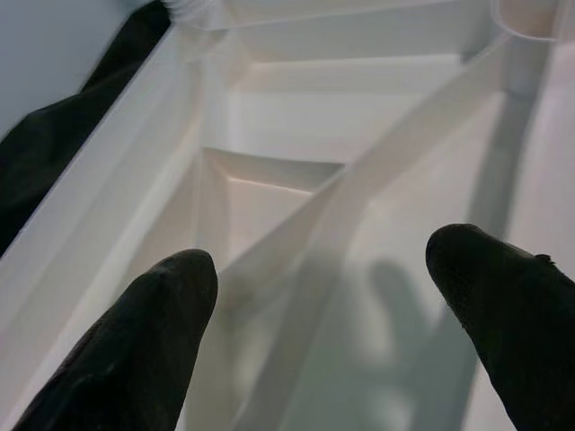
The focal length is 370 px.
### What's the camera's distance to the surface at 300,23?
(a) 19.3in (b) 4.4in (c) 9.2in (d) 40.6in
(c)

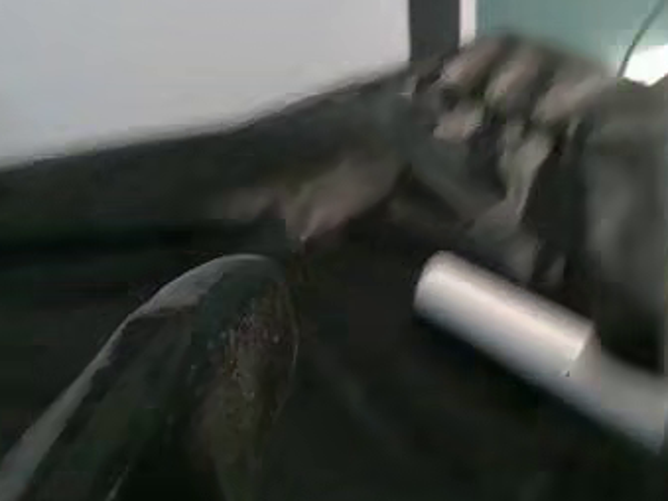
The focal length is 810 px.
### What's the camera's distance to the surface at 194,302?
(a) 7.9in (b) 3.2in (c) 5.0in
(b)

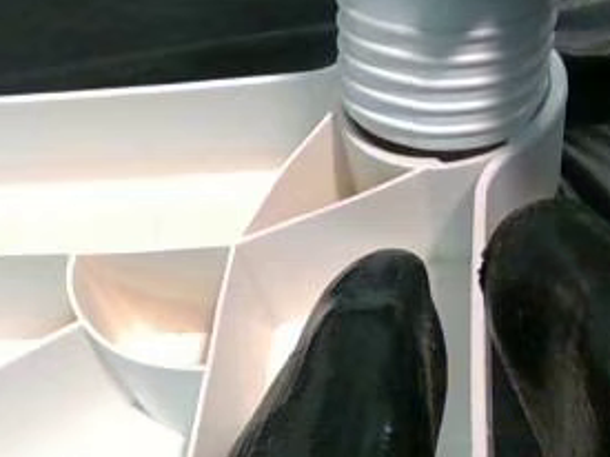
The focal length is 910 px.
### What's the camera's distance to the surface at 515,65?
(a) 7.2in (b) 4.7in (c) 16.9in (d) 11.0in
(a)

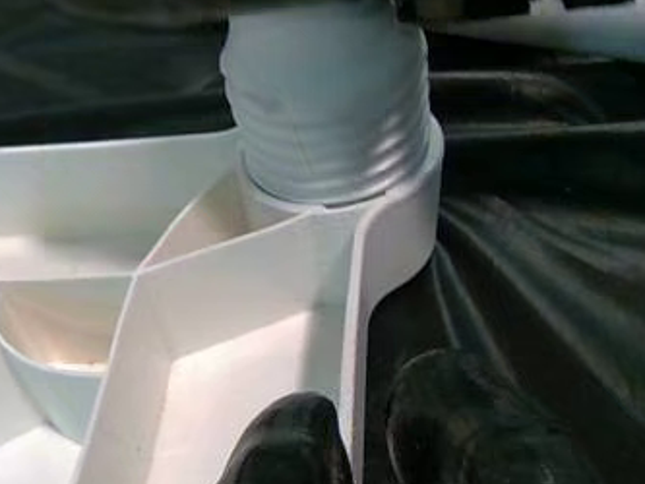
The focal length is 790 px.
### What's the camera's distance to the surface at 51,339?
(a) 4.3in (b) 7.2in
(b)

